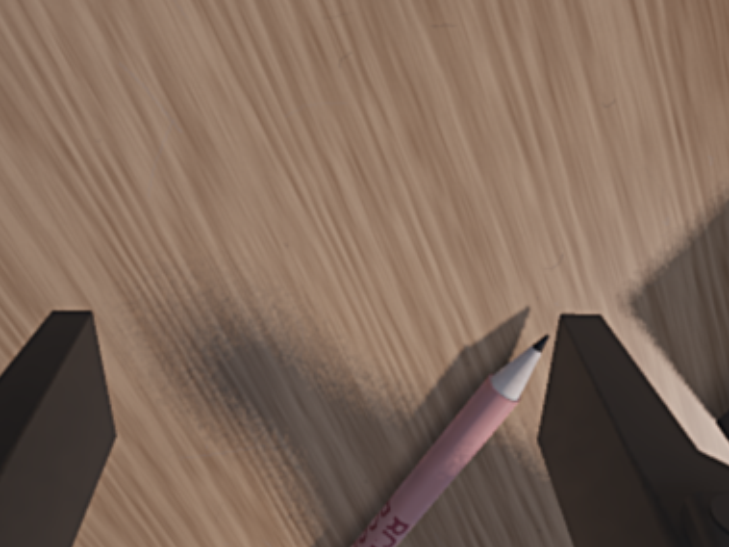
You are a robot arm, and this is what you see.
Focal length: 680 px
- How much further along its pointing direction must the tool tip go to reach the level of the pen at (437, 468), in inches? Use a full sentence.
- Counting only the direction the gripper points, the pen at (437, 468) is ahead of the jaw tips by 2.6 inches.
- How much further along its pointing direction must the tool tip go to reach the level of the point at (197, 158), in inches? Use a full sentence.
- Counting only the direction the gripper points, the point at (197, 158) is ahead of the jaw tips by 3.2 inches.
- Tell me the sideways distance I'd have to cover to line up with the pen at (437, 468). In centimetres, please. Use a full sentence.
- The lateral move that lines the hand up with the pen at (437, 468) is 3.0 centimetres to the right.
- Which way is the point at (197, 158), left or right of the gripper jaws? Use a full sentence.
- The lateral correction needed for the point at (197, 158) is to the left.
